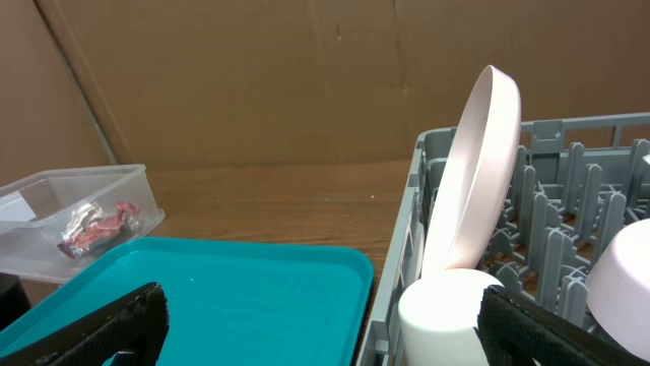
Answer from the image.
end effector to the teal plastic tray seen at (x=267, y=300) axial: 0.201 metres
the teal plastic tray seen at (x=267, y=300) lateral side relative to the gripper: left
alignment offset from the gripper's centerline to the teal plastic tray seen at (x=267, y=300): left: 0.061 metres, then down: 0.196 metres
